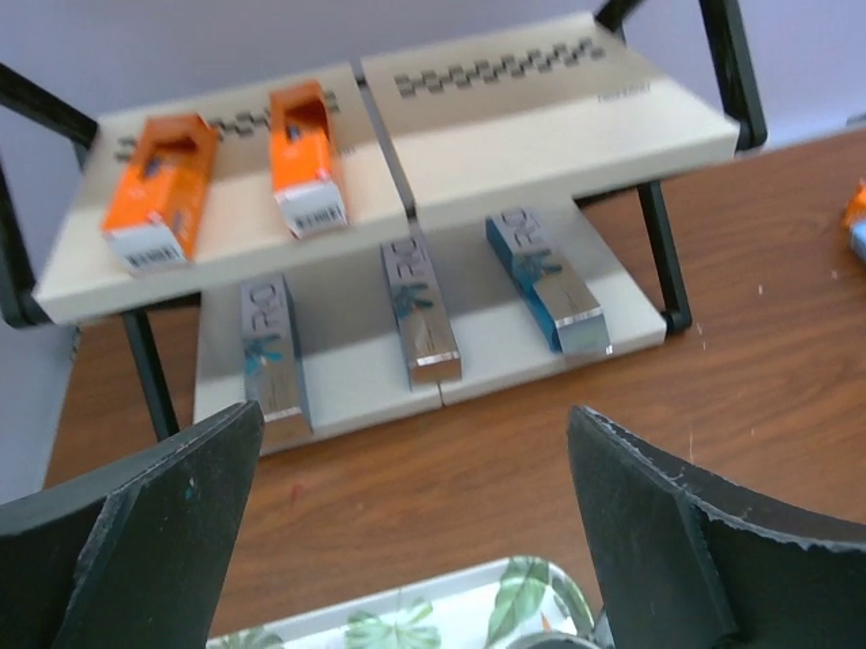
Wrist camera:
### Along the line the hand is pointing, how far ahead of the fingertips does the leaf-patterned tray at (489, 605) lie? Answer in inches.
1.0 in

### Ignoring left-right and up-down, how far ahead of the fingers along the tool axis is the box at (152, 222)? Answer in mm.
159 mm

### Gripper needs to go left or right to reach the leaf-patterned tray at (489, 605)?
right

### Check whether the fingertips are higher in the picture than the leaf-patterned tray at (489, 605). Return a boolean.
true

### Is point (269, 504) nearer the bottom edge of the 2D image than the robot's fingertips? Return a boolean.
true

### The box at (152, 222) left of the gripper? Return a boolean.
true

